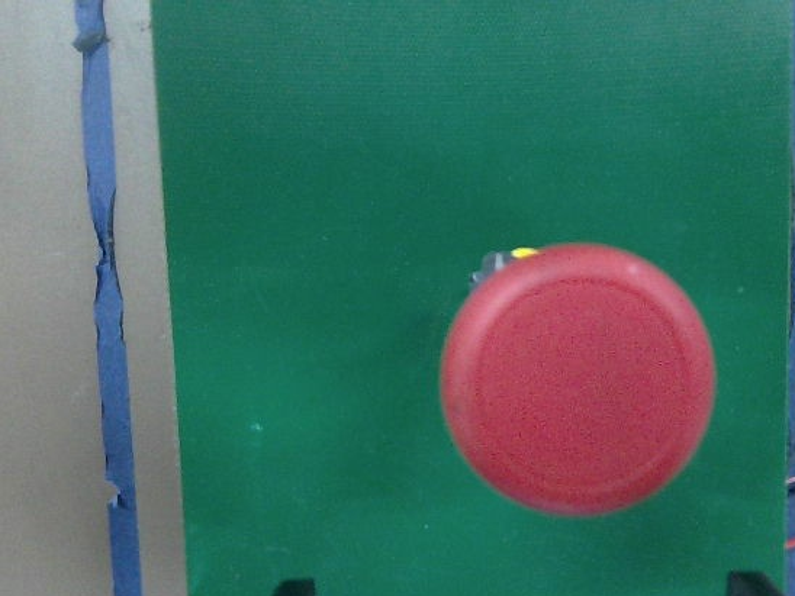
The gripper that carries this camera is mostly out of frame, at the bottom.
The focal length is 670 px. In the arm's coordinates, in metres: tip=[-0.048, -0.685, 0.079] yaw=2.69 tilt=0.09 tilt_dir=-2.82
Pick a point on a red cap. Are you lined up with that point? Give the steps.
Red cap: at (576, 380)
Where the gripper would land: (513, 581)
Offset right in the picture ≈ 0.013 m
Offset up in the picture ≈ 0.052 m
Picture right, in the arm's axes = (cos(yaw), sin(yaw)) = (cos(2.69), sin(2.69)) = (-0.900, 0.436)
Picture up, in the arm's axes = (-sin(yaw), cos(yaw)) = (-0.436, -0.900)
Move = offset right × picture right + offset up × picture up = 0.013 × (-0.900, 0.436) + 0.052 × (-0.436, -0.900) = (-0.034, -0.041) m
Target = tip + move = (-0.048, -0.685) + (-0.034, -0.041) = (-0.082, -0.726) m
Length of the move = √((-0.034)² + (-0.041)²) = 0.053 m
Lined up (within 0.02 m)? 0.053 ≥ 0.02, so no
